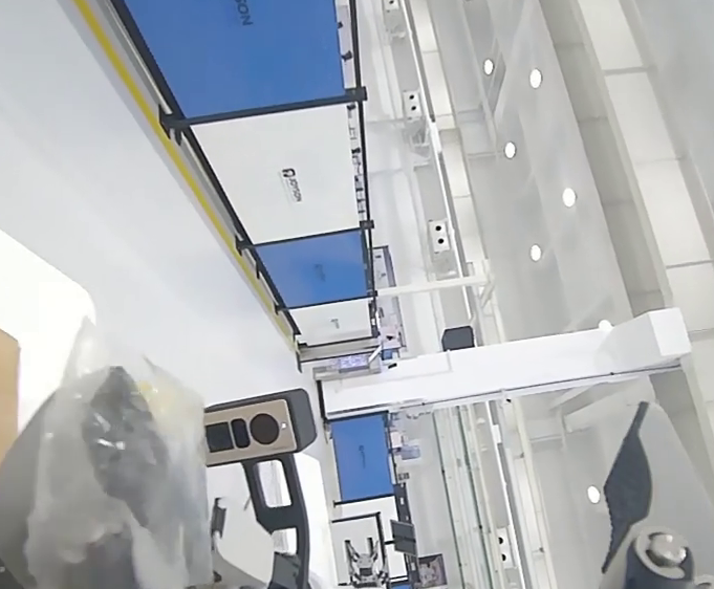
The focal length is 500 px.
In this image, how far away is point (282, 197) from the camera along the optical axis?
370.9cm

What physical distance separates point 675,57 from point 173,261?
5.04m

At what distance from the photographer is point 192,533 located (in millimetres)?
95

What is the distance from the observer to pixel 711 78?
4585 mm

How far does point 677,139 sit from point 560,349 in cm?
240.7

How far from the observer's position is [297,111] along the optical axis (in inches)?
120.41

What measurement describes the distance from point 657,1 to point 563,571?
6.47 m

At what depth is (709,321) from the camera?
456.6 cm

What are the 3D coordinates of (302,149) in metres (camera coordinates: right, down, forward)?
(-0.333, -0.890, 3.322)

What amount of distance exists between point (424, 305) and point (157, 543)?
22.934 feet

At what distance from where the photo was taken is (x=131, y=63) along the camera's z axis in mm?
2673

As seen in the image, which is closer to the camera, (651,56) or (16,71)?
(16,71)

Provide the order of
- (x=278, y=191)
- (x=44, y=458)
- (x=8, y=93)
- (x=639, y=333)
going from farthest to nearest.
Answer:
(x=639, y=333) > (x=278, y=191) > (x=8, y=93) > (x=44, y=458)

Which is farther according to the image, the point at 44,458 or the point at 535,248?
the point at 535,248

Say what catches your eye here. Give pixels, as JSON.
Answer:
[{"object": "crumpled clear tape wad", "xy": [112, 459]}]

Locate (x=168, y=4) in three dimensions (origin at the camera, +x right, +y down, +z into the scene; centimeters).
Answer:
(-82.4, -125.3, 241.7)

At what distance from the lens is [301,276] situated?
474.5cm

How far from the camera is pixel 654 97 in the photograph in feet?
17.00
